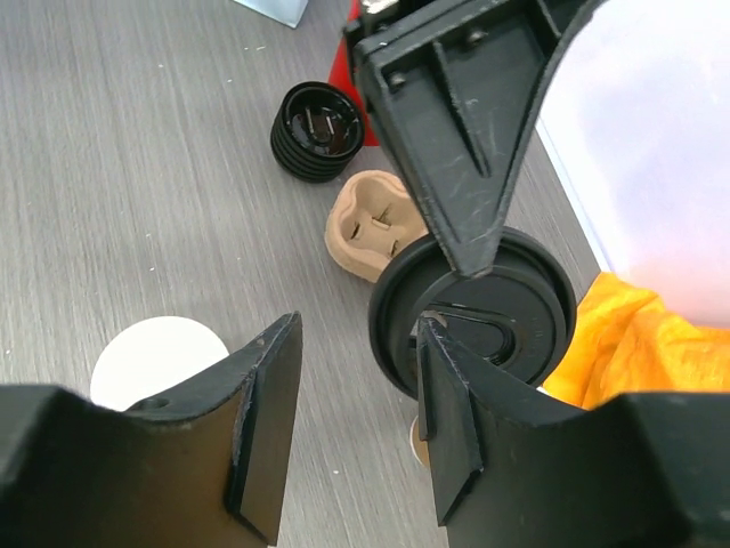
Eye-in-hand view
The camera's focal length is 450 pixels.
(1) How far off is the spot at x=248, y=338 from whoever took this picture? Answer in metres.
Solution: 0.416 m
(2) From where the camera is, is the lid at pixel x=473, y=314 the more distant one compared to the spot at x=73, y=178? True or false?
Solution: False
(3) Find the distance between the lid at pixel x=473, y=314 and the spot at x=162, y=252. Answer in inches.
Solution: 12.9 in
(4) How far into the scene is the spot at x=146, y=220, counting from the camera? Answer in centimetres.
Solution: 42.4 cm
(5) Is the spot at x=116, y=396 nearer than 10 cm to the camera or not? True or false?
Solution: False
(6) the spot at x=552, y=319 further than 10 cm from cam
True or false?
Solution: True
